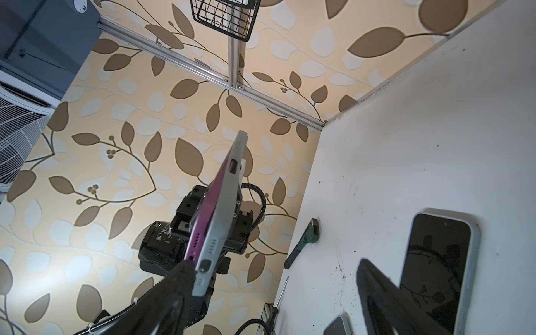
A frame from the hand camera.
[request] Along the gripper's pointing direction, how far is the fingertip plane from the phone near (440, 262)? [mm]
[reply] ~89 mm
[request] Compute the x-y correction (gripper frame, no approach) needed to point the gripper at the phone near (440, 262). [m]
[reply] right: 0.202 m, down: 0.116 m
